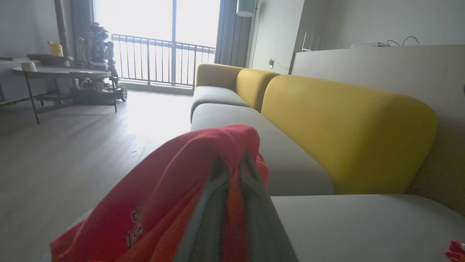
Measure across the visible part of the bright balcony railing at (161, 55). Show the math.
Real size: about 74.9 cm
Edges: (158, 82), (164, 40)
Size in the image = sqrt((164 - 158)^2 + (82 - 40)^2) = 42 px
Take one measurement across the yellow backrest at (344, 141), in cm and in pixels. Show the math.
Real size: about 44.2 cm
Edges: (335, 189), (355, 85)
Size in the image = sqrt((355 - 335)^2 + (189 - 85)^2) = 106 px
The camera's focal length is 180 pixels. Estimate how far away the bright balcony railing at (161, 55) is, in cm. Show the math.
Depth = focal length * real size / size in the image = 180 * 74.9 / 42 = 321.0 cm
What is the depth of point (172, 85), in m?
3.408
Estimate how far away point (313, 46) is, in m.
1.652
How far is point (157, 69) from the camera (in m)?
3.309
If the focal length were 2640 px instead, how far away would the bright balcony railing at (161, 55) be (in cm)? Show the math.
Depth = focal length * real size / size in the image = 2640 * 74.9 / 42 = 4708.0 cm
